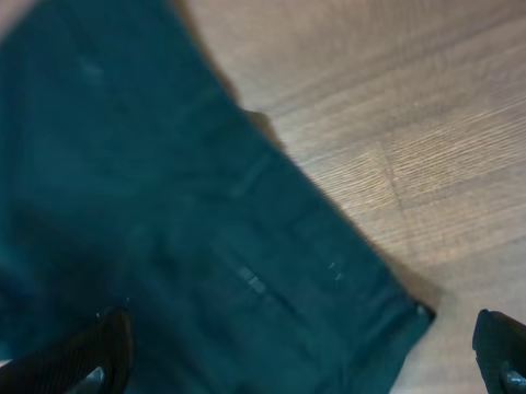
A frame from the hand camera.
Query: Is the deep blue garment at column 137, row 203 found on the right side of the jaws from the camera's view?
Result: No
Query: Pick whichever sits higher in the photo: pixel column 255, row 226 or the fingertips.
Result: Pixel column 255, row 226
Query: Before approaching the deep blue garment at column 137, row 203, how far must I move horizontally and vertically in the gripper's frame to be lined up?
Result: Left by 0.165 m, down by 0.074 m
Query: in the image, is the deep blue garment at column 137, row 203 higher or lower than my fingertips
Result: Higher
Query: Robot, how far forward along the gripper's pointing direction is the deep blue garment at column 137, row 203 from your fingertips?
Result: 0.228 m
